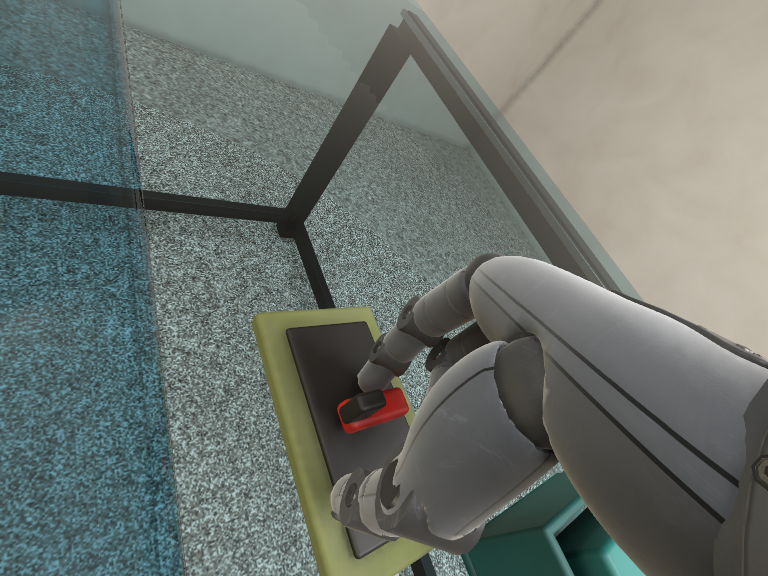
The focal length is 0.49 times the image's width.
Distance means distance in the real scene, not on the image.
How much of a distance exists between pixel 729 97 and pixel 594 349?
276.9cm

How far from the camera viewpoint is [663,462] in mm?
52

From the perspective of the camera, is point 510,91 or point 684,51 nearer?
point 684,51

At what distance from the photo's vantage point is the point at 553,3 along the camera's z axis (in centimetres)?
234.4

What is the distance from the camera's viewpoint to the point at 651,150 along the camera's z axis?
88.62 inches

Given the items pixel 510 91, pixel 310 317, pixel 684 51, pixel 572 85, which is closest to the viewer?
pixel 310 317

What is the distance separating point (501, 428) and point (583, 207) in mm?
2823

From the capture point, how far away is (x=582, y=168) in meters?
2.539

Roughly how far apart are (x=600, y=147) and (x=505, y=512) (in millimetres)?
2776

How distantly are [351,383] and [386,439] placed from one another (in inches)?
1.26

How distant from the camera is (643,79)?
7.466ft

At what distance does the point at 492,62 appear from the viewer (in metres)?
2.547

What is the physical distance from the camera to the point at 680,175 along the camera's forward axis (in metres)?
2.151

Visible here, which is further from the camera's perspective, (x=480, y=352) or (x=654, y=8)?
(x=654, y=8)

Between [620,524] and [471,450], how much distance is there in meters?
0.031

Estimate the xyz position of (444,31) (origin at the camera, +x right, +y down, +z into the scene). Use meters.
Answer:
(0.346, -1.467, 2.228)

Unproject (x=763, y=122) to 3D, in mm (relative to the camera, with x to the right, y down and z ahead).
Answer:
(1852, -808, 1902)

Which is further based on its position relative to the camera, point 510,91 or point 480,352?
point 510,91

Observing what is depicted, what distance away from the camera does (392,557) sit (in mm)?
165

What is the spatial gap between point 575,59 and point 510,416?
316.3cm

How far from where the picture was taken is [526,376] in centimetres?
8.0

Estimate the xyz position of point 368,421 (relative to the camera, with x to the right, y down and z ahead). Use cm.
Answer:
(-0.7, 6.0, 17.4)

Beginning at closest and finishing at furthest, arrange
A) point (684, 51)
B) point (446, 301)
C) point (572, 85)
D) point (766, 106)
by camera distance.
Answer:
point (446, 301) < point (766, 106) < point (684, 51) < point (572, 85)
